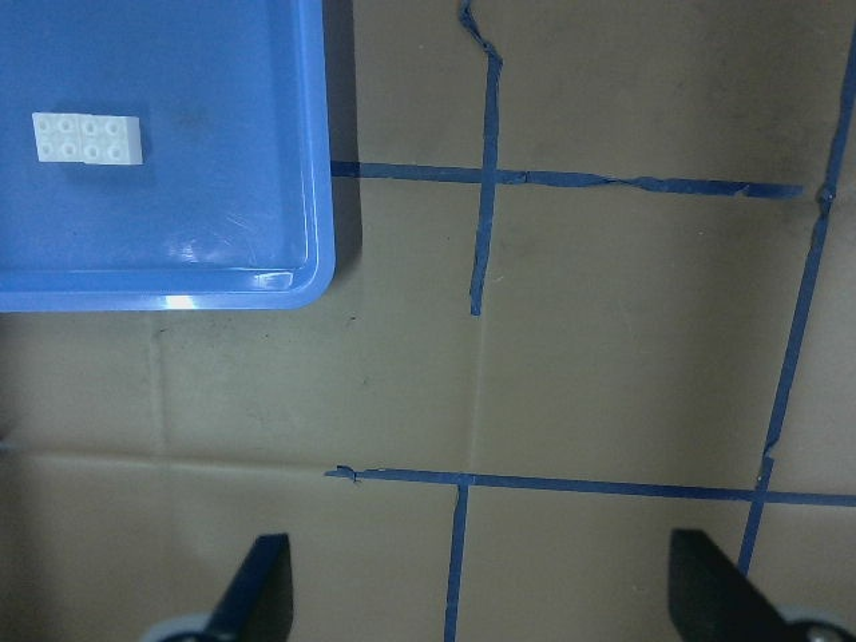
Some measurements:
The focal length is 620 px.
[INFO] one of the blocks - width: 3.3 cm.
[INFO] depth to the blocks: 41.5 cm.
